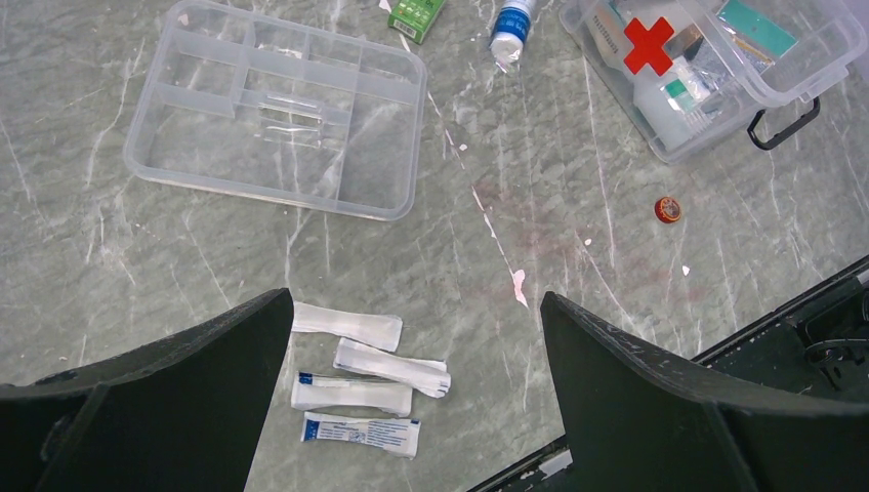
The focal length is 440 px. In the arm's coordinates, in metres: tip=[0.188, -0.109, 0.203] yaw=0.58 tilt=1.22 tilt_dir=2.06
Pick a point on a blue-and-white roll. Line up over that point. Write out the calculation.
Blue-and-white roll: pixel (510, 31)
Spot straight below the gripper: (359, 350)
Gap right in the picture ≈ 0.117 m
Gap up in the picture ≈ 0.292 m
Picture right, in the arm's axes = (cos(yaw), sin(yaw)) = (cos(0.58), sin(0.58)) = (0.836, 0.548)
Picture up, in the arm's axes = (-sin(yaw), cos(yaw)) = (-0.548, 0.836)
Move = gap right × picture right + gap up × picture up = 0.117 × (0.836, 0.548) + 0.292 × (-0.548, 0.836) = (-0.062, 0.308) m
Target = tip + move = (0.188, -0.109) + (-0.062, 0.308) = (0.126, 0.199) m
Length of the move = √((-0.062)² + 0.308²) = 0.314 m
Lined up already (within 0.02 m)? 0.314 ≥ 0.02, so no
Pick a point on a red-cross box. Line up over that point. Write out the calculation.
Red-cross box: pixel (707, 78)
Spot straight below the gripper: (359, 350)
Gap right in the picture ≈ 0.271 m
Gap up in the picture ≈ 0.230 m
Picture right, in the arm's axes = (cos(yaw), sin(yaw)) = (cos(0.58), sin(0.58)) = (0.836, 0.548)
Picture up, in the arm's axes = (-sin(yaw), cos(yaw)) = (-0.548, 0.836)
Move = gap right × picture right + gap up × picture up = 0.271 × (0.836, 0.548) + 0.230 × (-0.548, 0.836) = (0.101, 0.341) m
Target = tip + move = (0.188, -0.109) + (0.101, 0.341) = (0.289, 0.232) m
Length of the move = √(0.101² + 0.341²) = 0.356 m
Lined up already (within 0.02 m)? 0.356 ≥ 0.02, so no
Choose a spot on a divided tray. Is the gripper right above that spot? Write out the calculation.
Divided tray: pixel (278, 123)
Spot straight below the gripper: (359, 350)
Gap right in the picture ≈ -0.077 m
Gap up in the picture ≈ 0.180 m
Picture right, in the arm's axes = (cos(yaw), sin(yaw)) = (cos(0.58), sin(0.58)) = (0.836, 0.548)
Picture up, in the arm's axes = (-sin(yaw), cos(yaw)) = (-0.548, 0.836)
Move = gap right × picture right + gap up × picture up = -0.077 × (0.836, 0.548) + 0.180 × (-0.548, 0.836) = (-0.163, 0.108) m
Target = tip + move = (0.188, -0.109) + (-0.163, 0.108) = (0.025, -0.001) m
Length of the move = √((-0.163)² + 0.108²) = 0.196 m
Lined up (within 0.02 m)? 0.196 ≥ 0.02, so no
